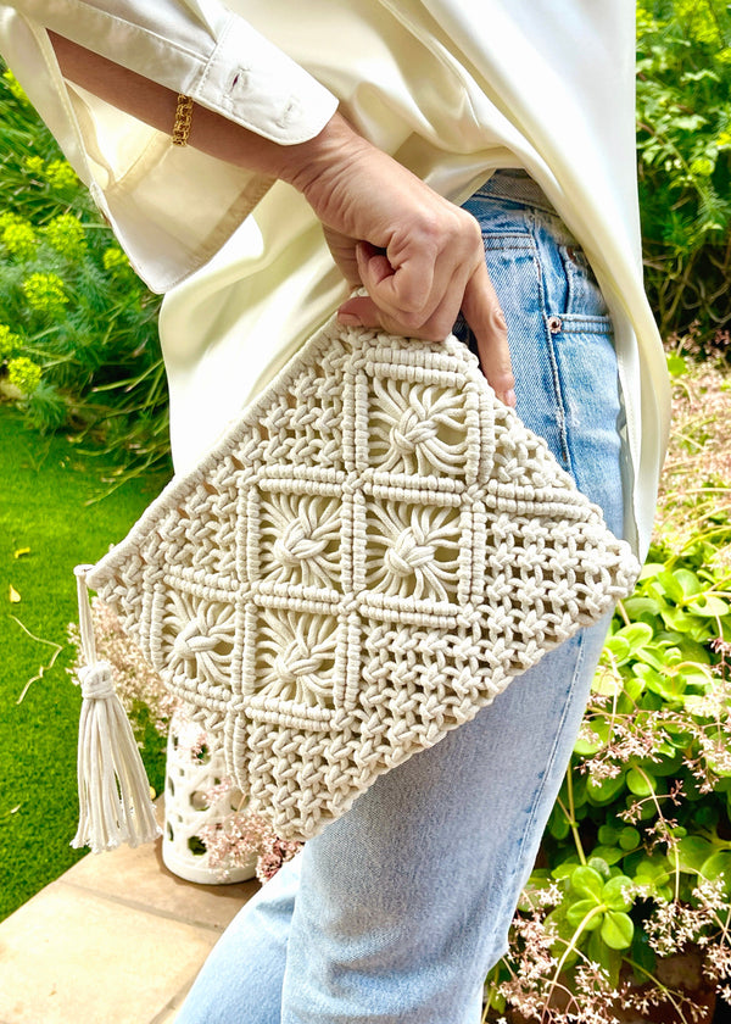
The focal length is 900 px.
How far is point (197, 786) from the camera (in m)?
1.678
